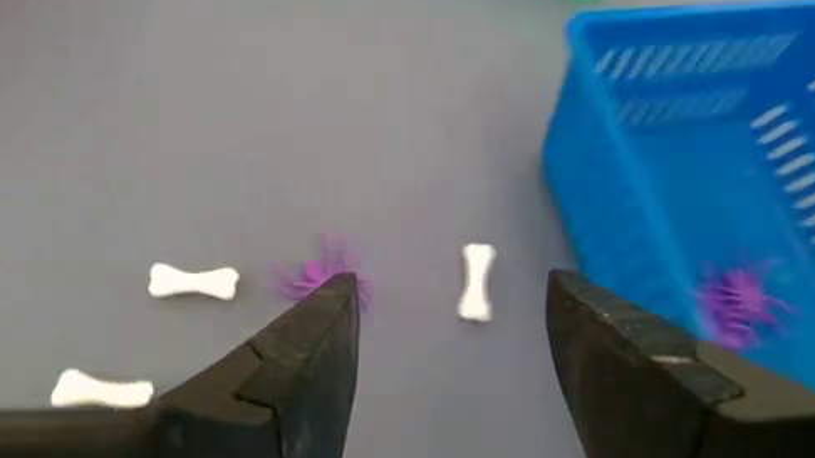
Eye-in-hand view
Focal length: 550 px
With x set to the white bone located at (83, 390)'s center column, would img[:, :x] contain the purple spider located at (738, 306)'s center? No
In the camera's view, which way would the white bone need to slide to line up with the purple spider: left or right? Right
